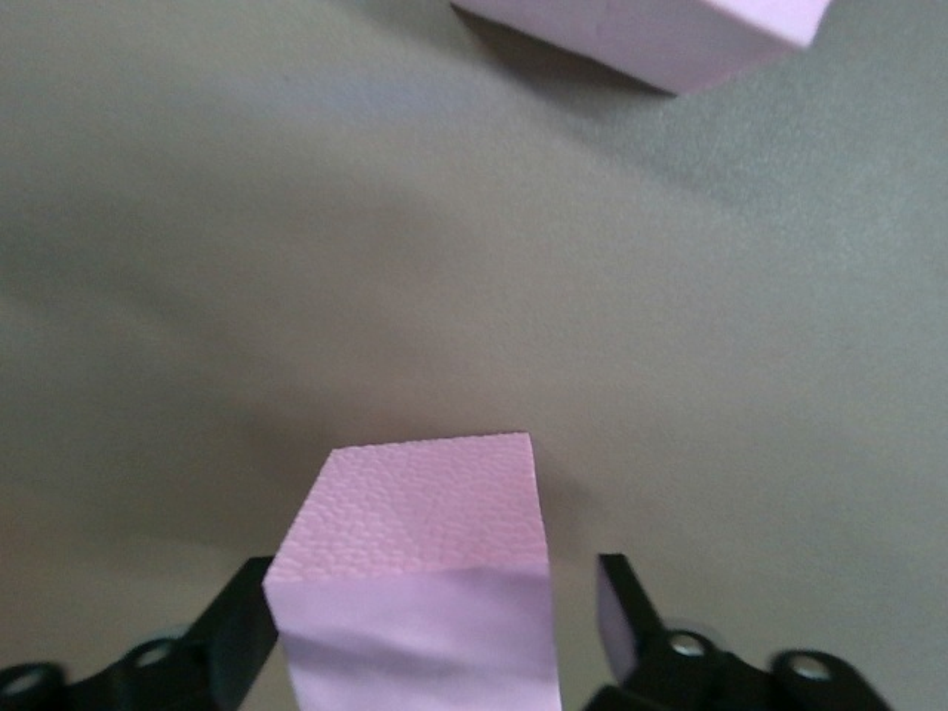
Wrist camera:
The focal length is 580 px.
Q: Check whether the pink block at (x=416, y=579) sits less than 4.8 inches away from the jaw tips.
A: Yes
